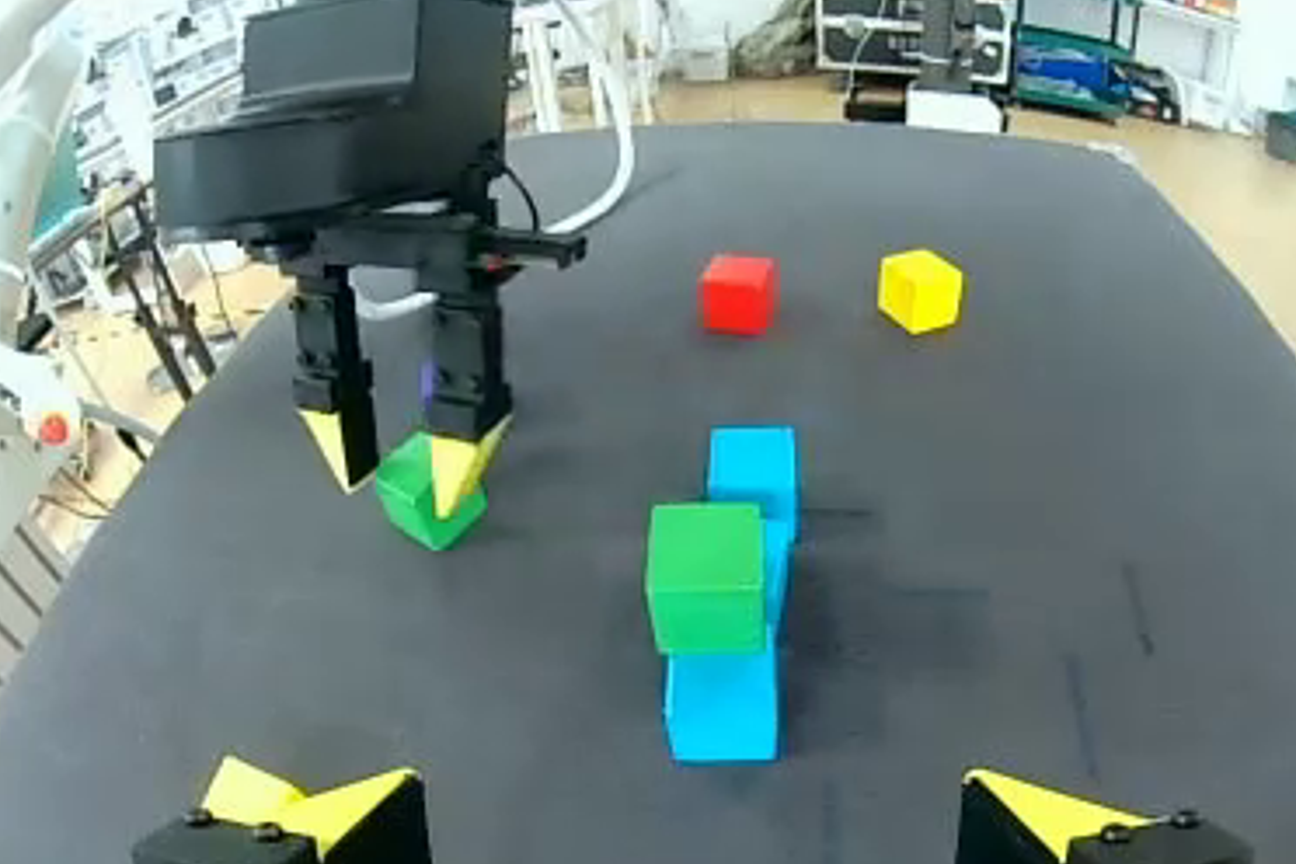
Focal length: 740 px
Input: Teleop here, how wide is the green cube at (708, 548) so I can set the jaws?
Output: I'd put it at 30mm.
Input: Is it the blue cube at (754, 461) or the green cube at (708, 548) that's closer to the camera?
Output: That would be the green cube.
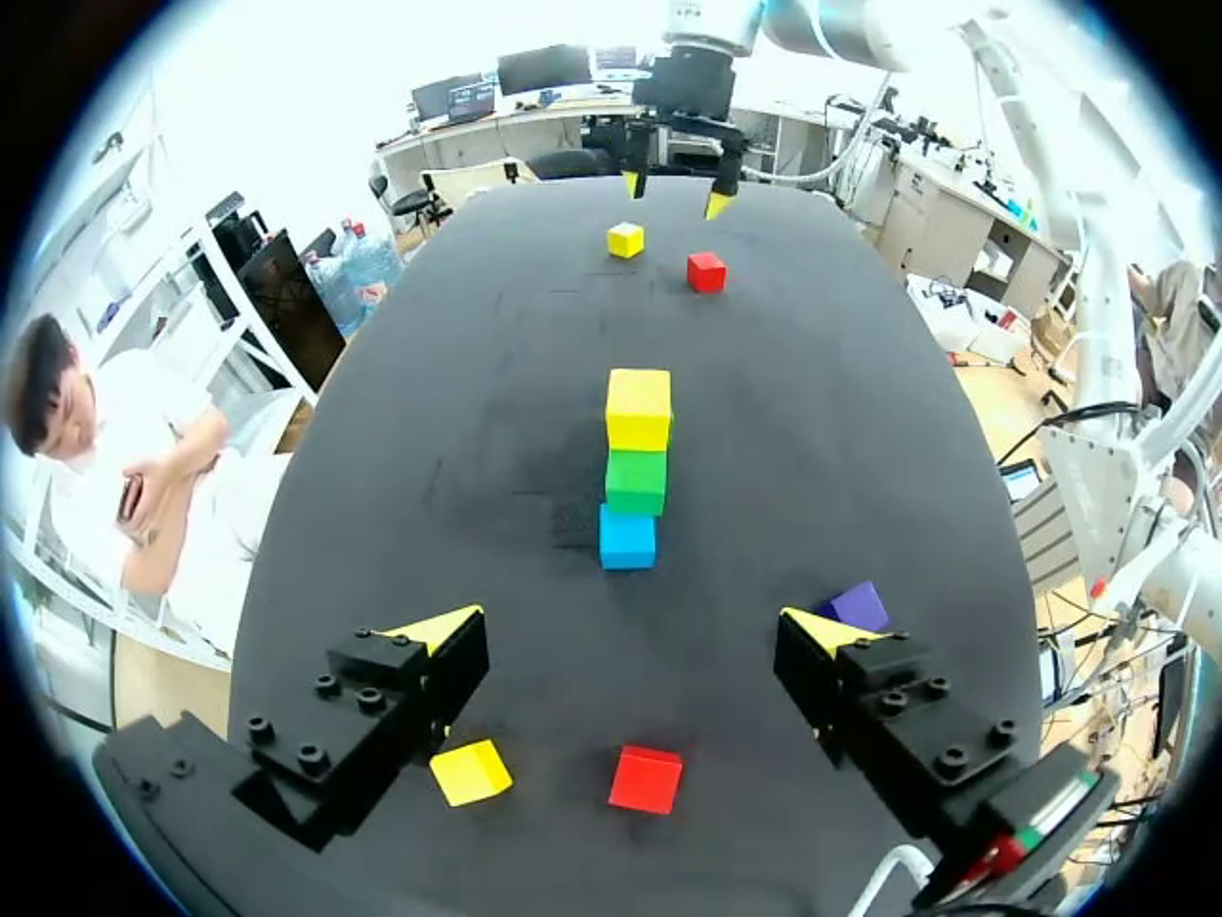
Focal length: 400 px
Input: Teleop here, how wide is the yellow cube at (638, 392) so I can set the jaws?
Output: I'd put it at 31mm.
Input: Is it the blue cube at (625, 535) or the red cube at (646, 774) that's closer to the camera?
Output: That would be the red cube.
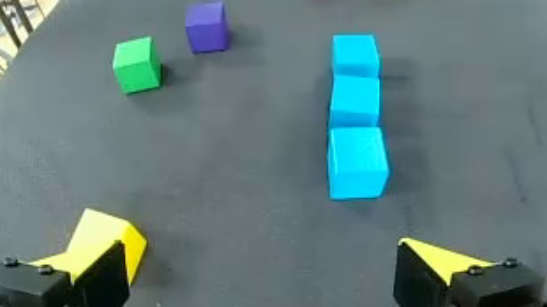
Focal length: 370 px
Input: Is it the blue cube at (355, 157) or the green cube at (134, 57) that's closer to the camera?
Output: That would be the blue cube.
